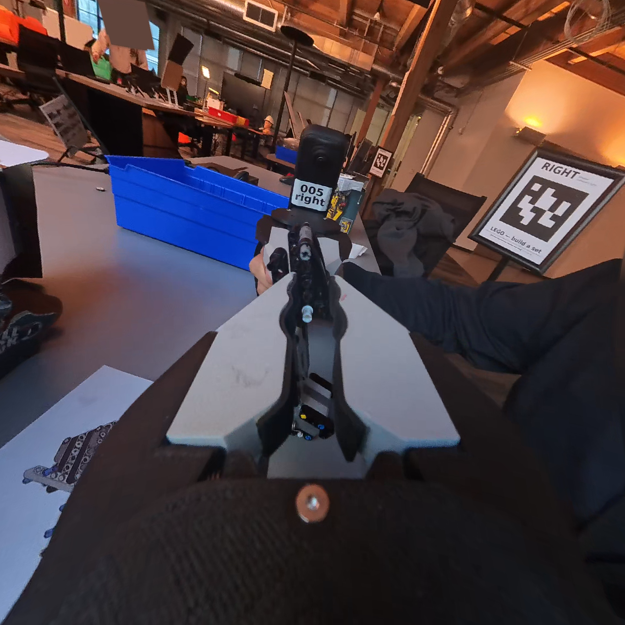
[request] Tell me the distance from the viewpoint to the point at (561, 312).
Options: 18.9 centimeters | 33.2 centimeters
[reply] 33.2 centimeters
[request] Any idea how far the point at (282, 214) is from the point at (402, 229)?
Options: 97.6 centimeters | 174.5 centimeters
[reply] 97.6 centimeters
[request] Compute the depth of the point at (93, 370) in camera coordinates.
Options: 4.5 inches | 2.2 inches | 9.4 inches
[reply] 9.4 inches
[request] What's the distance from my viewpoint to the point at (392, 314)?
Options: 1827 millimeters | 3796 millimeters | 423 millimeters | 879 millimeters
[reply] 423 millimeters
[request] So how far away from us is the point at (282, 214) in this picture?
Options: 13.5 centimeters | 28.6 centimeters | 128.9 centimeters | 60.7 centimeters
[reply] 28.6 centimeters
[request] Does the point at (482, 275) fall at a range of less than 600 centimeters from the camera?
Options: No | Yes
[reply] Yes
